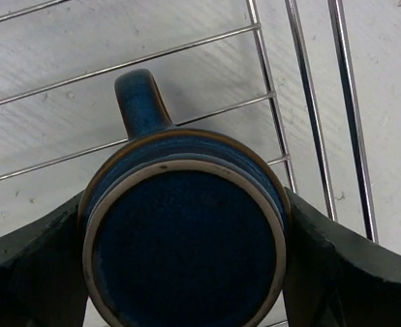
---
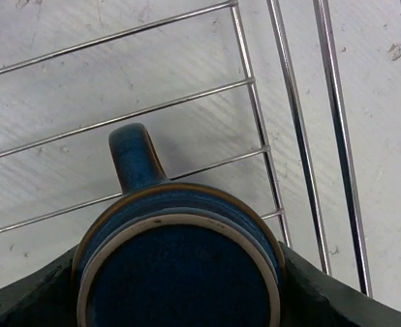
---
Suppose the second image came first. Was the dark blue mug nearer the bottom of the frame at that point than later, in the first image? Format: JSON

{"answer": "yes"}

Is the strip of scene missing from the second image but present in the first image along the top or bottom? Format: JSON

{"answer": "bottom"}

